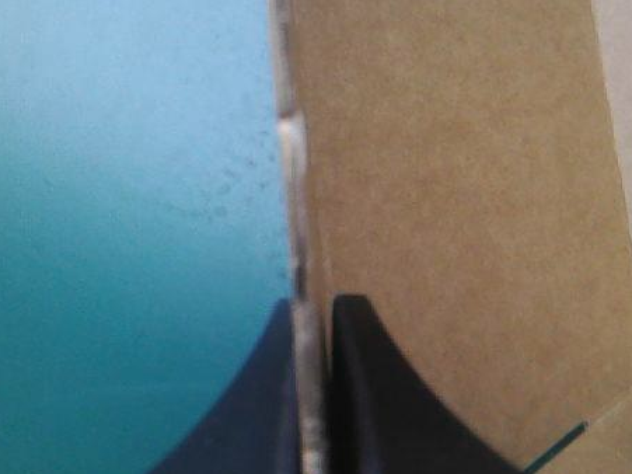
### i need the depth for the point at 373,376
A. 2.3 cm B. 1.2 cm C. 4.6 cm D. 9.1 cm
D. 9.1 cm

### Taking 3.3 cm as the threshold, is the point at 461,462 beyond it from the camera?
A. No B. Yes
B. Yes

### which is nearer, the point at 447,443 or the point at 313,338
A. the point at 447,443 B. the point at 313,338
A. the point at 447,443

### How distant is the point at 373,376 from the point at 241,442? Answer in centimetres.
2.1 cm

